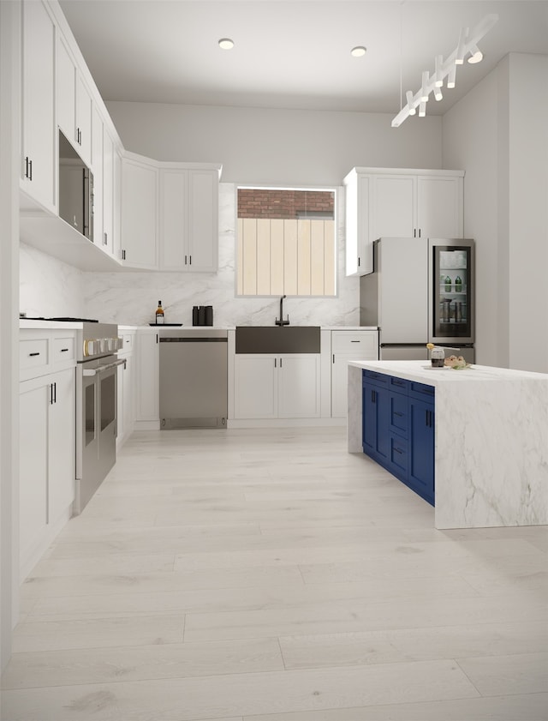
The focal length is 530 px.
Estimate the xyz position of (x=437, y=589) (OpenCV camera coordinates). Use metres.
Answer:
(0.57, 0.80, 1.83)

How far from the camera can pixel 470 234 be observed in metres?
5.30

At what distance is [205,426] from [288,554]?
3049mm

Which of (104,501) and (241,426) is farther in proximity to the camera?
(241,426)

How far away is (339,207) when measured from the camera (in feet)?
18.7

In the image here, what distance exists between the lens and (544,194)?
453 cm

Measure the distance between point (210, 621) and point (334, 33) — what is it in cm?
426

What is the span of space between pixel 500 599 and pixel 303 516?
1037 millimetres

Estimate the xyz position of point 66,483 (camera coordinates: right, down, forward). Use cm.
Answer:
(-98, 58, 247)

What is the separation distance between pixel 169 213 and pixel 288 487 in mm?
3208

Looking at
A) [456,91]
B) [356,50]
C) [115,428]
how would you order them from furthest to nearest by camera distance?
[456,91] → [356,50] → [115,428]

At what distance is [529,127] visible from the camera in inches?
178

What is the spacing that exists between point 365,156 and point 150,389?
3380mm

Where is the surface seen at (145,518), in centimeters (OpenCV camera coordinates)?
(-63, 77, 257)

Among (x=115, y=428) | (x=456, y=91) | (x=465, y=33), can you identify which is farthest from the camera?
(x=456, y=91)

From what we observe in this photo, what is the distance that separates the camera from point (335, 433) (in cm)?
486

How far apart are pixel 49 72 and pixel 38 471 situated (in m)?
2.07

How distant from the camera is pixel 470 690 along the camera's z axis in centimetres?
131

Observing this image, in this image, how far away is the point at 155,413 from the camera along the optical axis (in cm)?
500

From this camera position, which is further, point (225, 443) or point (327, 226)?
point (327, 226)

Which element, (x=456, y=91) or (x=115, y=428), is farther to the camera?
(x=456, y=91)

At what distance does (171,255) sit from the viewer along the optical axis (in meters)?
5.20

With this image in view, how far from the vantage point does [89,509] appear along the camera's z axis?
8.86 ft
